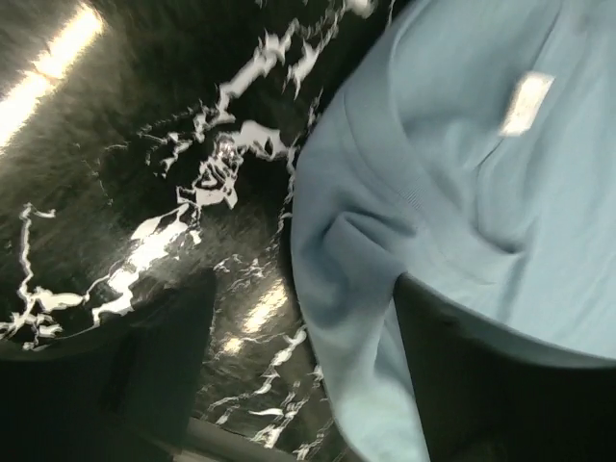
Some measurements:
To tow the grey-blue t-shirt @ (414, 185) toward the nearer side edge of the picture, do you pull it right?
yes
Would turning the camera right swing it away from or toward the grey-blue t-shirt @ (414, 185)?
toward
